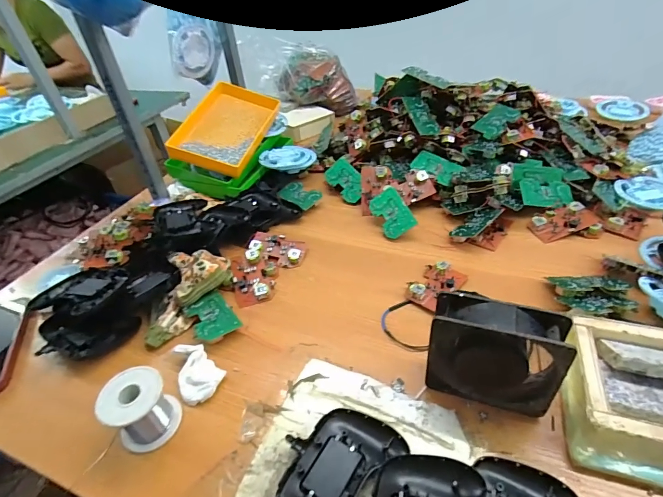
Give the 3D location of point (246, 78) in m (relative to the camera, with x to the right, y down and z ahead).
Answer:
(-0.234, -0.466, 1.027)

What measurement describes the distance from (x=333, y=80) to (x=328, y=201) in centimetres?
43.9

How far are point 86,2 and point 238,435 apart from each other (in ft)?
1.817

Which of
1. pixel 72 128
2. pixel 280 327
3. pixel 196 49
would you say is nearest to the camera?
pixel 280 327

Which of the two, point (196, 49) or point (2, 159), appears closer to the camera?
point (196, 49)

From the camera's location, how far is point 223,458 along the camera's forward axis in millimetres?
381

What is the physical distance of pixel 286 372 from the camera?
451 millimetres

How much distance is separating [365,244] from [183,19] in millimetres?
598

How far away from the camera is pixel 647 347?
1.323 ft

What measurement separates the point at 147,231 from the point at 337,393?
17.63 inches

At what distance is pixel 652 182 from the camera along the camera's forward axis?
0.673 m

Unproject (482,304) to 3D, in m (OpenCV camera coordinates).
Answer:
(0.147, 0.054, 0.364)

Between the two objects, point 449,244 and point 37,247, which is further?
point 37,247

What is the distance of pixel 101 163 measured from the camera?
5.193ft

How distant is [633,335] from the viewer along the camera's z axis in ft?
1.341

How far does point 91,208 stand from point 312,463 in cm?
149.5

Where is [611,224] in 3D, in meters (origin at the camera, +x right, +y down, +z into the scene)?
(0.451, -0.039, 0.604)

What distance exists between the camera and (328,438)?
37.5 centimetres

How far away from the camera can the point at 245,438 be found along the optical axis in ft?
1.290

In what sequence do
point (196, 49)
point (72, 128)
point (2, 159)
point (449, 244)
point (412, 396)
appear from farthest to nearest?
point (72, 128) → point (2, 159) → point (196, 49) → point (449, 244) → point (412, 396)

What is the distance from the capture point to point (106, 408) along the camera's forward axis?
1.188ft

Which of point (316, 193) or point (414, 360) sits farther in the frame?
point (316, 193)

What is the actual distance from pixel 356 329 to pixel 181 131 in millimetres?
549
